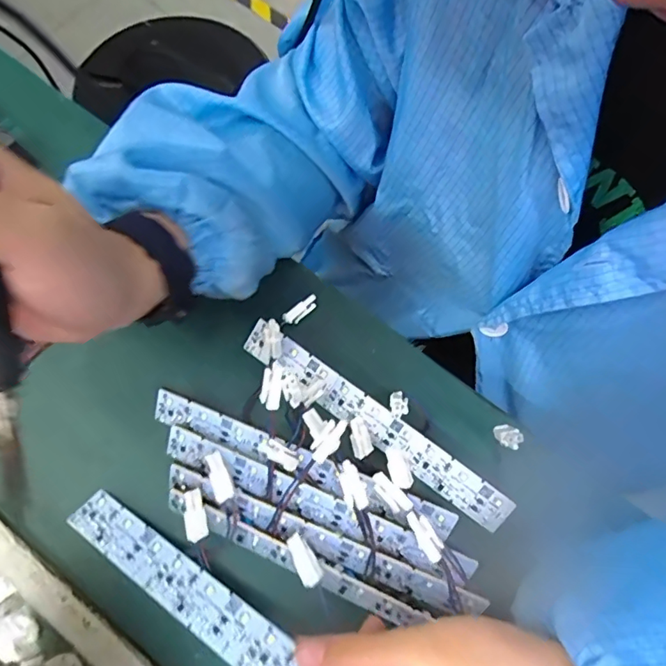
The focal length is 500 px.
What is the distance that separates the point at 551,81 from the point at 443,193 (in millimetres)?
117

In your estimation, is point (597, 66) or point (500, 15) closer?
point (597, 66)

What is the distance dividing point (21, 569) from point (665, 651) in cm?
32.1

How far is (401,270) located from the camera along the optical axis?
17.33 inches

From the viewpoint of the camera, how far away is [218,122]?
339mm

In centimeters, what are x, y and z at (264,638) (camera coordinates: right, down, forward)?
(-3.3, 14.9, 24.5)

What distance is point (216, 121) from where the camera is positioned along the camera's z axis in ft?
1.110

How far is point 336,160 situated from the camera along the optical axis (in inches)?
14.12

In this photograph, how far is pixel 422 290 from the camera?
17.02 inches

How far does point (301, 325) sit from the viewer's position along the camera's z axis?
34.2 cm

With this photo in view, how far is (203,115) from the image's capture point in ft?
1.109

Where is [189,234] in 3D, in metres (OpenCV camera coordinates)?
(-0.076, -0.052, 0.265)

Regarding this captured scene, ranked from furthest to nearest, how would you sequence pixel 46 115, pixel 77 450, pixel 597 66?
pixel 46 115
pixel 77 450
pixel 597 66

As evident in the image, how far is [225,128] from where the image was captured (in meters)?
0.337

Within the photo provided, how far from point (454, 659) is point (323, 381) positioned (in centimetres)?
16.2

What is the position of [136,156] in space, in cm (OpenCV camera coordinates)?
(-9.5, -8.5, 24.4)

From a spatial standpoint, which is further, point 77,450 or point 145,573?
point 77,450

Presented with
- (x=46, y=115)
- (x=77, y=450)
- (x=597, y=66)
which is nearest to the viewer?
(x=597, y=66)

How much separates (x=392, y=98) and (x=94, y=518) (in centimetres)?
32.9

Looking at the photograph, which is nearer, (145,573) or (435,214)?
(145,573)

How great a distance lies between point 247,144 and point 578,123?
19.2 cm

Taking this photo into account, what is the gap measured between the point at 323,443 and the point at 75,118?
81.4 centimetres

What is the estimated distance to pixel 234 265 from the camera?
11.20 inches
